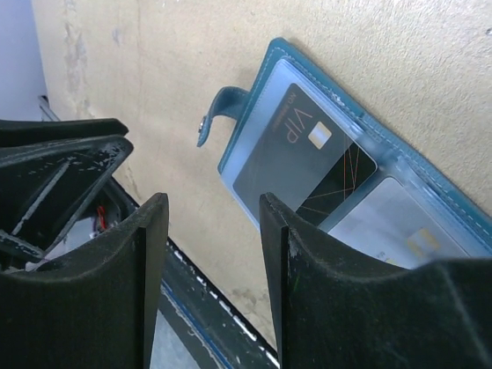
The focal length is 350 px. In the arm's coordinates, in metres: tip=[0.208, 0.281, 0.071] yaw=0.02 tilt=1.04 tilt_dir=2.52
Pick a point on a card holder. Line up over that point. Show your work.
Card holder: at (304, 144)
Going straight down, the gripper lands at: (290, 174)
Offset right in the image ≈ 0.008 m
Offset up in the image ≈ 0.018 m
Image right, in the arm's axes = (cos(yaw), sin(yaw)) = (cos(0.02), sin(0.02)) = (1.000, 0.020)
Image up, in the arm's axes = (-sin(yaw), cos(yaw)) = (-0.020, 1.000)
Move = offset right · image right + offset up · image up = 0.008 · (1.000, 0.020) + 0.018 · (-0.020, 1.000) = (0.008, 0.018) m
Target = tip + move = (0.208, 0.281) + (0.008, 0.018) = (0.216, 0.299) m
Distance to move = √(0.008² + 0.018²) = 0.01970 m
Lined up before moving (within 0.02 m)? 0.01970 < 0.02, so yes
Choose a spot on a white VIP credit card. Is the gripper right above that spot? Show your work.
White VIP credit card: at (387, 227)
Going straight down, the gripper lands at: (290, 174)
Offset right in the image ≈ 0.052 m
Offset up in the image ≈ -0.007 m
Image right, in the arm's axes = (cos(yaw), sin(yaw)) = (cos(0.02), sin(0.02)) = (1.000, 0.020)
Image up, in the arm's axes = (-sin(yaw), cos(yaw)) = (-0.020, 1.000)
Move = offset right · image right + offset up · image up = 0.052 · (1.000, 0.020) + (-0.007) · (-0.020, 1.000) = (0.052, -0.006) m
Target = tip + move = (0.208, 0.281) + (0.052, -0.006) = (0.260, 0.275) m
Distance to move = √(0.052² + (-0.006)²) = 0.052 m
Lined up (within 0.02 m)? 0.052 ≥ 0.02, so no
